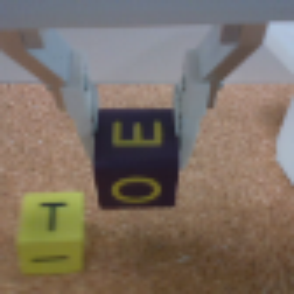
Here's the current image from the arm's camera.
The dark purple block near (127, 176) is roughly 3.9 centimetres across.
The estimated width of the small yellow block near (50, 232) is 3.3 centimetres.
From the viewpoint of this photo, the small yellow block near (50, 232) is 20.4 centimetres away.
The camera sees the dark purple block near (127, 176) at a depth of 18.1 centimetres.
